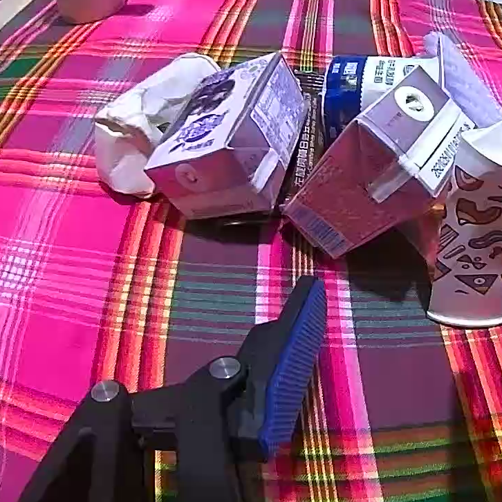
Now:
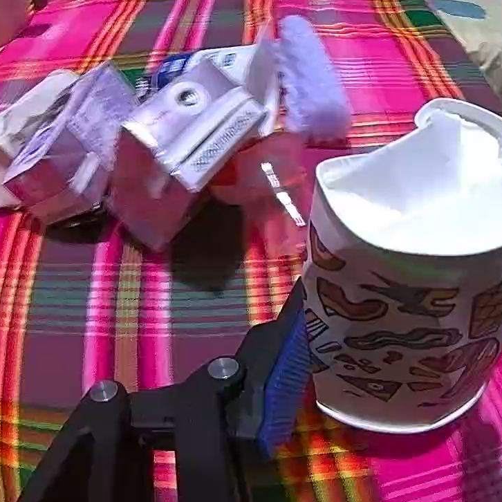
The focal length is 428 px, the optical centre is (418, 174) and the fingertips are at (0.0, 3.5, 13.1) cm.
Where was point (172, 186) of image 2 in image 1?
[405, 191]
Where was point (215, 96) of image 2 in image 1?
[437, 105]
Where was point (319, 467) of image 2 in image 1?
out of view
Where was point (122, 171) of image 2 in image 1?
[329, 171]
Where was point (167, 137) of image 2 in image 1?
[405, 141]
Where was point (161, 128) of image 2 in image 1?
[397, 130]
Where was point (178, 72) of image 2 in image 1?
[358, 76]
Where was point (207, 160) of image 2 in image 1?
[440, 168]
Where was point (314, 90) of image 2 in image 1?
[479, 111]
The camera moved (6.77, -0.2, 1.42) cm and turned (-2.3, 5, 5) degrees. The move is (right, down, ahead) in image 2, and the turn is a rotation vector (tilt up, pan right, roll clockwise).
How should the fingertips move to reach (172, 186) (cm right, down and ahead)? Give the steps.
Match in image 1: (405, 191)
Lens distortion: too large to triangulate
Estimated depth ≈ 12.6 cm
Right of the camera ≈ -8.2 cm
Down from the camera ≈ 0.4 cm
From the fingertips = (right, down, depth) - fingertips = (-8.2, 0.4, 12.6) - (0.0, 3.5, 13.1) = (-8.2, -3.1, -0.5) cm
Would the fingertips close on that exact spot? no
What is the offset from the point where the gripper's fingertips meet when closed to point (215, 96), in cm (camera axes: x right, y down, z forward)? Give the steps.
Match in image 1: (437, 105)
Lens distortion: too large to triangulate
Estimated depth ≈ 14.4 cm
Right of the camera ≈ -7.5 cm
Down from the camera ≈ -2.9 cm
From the fingertips = (right, down, depth) - fingertips = (-7.5, -2.9, 14.4) - (0.0, 3.5, 13.1) = (-7.5, -6.4, 1.3) cm
Would the fingertips close on that exact spot? no
